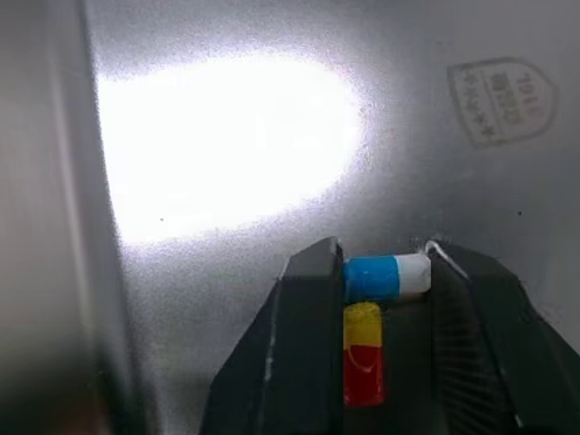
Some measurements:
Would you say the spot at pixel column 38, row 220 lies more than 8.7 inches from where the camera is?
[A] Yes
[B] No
B

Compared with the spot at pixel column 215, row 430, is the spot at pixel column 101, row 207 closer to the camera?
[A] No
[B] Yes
A

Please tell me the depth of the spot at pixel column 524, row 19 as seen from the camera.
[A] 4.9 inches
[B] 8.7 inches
A

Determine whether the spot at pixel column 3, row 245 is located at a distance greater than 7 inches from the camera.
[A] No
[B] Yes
A

